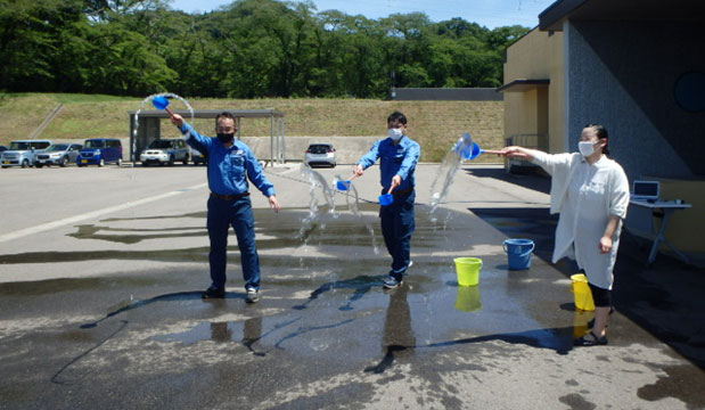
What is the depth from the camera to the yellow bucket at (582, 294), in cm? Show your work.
Edge pixels: (576, 273), (585, 311)
Physical size across the view ≈ 39.4 cm
Size in the image = √((585 - 576)² + (311 - 273)²) = 39 px
Focal length ≈ 620 px
Depth = focal length · physical size / size in the image = 620 · 39.4 / 39 = 626.4 cm
